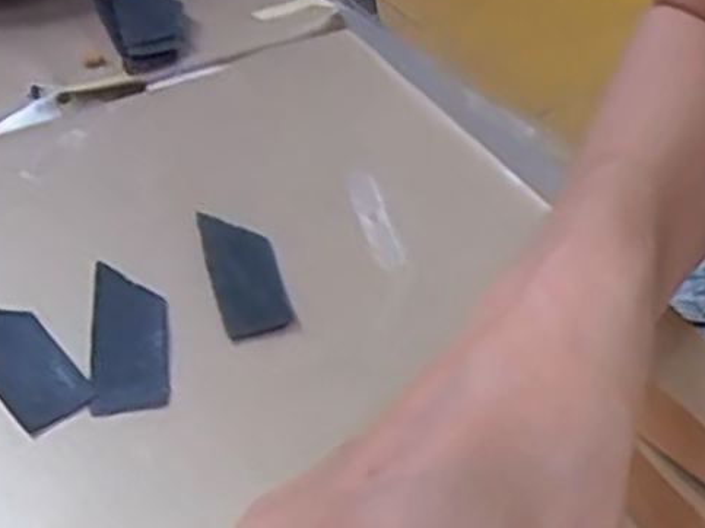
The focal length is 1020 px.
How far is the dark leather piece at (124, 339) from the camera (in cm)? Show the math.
Opposite edges: (105, 263), (100, 416)
Real size: about 4.9 cm
Size in the image = sqrt((105 - 100)^2 + (416 - 263)^2) = 153 px
Depth = focal length * real size / size in the image = 1020 * 4.9 / 153 = 32.7 cm
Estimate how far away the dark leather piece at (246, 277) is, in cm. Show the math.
Opposite edges: (203, 212), (243, 340)
Real size: about 4.7 cm
Size in the image = sqrt((243 - 203)^2 + (340 - 212)^2) = 134 px
Depth = focal length * real size / size in the image = 1020 * 4.7 / 134 = 35.8 cm
